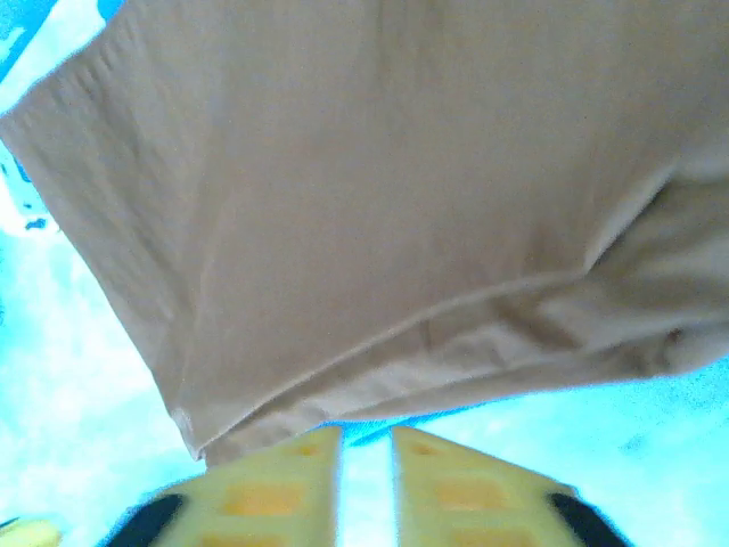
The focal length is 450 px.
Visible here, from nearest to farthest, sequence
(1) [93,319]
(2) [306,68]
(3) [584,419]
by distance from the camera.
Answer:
1. (3) [584,419]
2. (2) [306,68]
3. (1) [93,319]

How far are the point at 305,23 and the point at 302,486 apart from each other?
20.6cm

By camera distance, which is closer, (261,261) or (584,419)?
(584,419)

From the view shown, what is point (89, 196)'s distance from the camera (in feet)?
0.820

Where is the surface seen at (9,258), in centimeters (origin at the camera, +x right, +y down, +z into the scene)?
(-35.1, -2.0, 43.8)

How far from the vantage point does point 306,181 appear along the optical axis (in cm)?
21.2

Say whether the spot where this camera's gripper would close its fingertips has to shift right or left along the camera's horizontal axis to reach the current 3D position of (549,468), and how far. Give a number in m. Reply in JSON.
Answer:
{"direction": "right", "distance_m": 0.079}

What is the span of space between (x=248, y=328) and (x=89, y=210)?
12.3 cm

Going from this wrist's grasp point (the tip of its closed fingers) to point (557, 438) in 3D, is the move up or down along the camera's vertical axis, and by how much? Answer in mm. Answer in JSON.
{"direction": "down", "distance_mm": 33}

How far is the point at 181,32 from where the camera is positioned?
0.236 metres

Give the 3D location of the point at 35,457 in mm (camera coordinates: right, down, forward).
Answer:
(-310, 169, 418)

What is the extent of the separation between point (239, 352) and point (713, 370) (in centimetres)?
19.3

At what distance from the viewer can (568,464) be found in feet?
0.615

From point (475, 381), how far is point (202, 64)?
0.208m

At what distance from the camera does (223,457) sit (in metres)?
0.204

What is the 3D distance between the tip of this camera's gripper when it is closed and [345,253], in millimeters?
119

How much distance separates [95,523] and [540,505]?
434 mm

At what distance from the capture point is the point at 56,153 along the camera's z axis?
25.0cm

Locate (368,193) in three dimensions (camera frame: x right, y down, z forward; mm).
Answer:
(2, -38, 203)

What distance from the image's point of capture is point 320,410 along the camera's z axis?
0.604 ft

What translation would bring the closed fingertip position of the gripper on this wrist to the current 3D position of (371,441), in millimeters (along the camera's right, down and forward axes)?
(3, 49, 139)

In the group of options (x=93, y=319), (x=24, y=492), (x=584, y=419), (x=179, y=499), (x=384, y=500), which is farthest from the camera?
(x=24, y=492)

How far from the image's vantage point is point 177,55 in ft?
0.779

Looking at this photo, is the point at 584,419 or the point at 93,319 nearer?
the point at 584,419

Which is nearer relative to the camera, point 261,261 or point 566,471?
point 566,471

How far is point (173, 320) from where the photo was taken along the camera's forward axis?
239mm

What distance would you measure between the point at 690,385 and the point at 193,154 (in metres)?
0.251
